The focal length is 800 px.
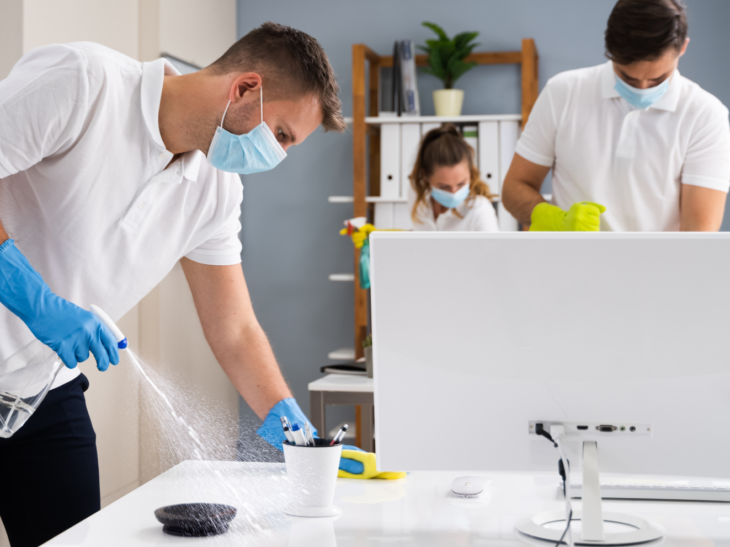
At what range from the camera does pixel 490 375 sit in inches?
39.9

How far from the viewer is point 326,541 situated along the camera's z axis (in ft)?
3.41

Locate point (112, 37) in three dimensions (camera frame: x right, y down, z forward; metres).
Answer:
(-0.96, -0.89, 3.01)

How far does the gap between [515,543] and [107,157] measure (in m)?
0.88

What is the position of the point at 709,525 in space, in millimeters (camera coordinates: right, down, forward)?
(476, 347, 1116)

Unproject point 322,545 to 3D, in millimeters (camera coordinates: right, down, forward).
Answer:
(-54, 344, 1025)

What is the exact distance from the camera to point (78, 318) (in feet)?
3.79

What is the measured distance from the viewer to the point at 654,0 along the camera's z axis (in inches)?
69.9

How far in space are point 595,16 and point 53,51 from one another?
9.66 feet

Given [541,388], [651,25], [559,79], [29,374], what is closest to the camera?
[541,388]

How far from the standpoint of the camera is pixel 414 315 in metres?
1.01

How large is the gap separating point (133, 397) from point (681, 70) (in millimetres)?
2749

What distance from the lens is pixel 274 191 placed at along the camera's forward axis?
3.96m

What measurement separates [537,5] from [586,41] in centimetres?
28

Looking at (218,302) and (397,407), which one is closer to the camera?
(397,407)

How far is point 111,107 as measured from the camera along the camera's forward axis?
1.32 metres

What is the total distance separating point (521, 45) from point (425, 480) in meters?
2.82

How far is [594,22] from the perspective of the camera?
3.65m

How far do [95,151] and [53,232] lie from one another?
16cm

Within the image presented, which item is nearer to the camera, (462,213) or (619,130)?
(619,130)

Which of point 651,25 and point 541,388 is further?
point 651,25

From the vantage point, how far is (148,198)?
1.39 metres

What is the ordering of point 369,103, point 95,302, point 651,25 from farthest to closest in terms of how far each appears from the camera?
point 369,103
point 651,25
point 95,302
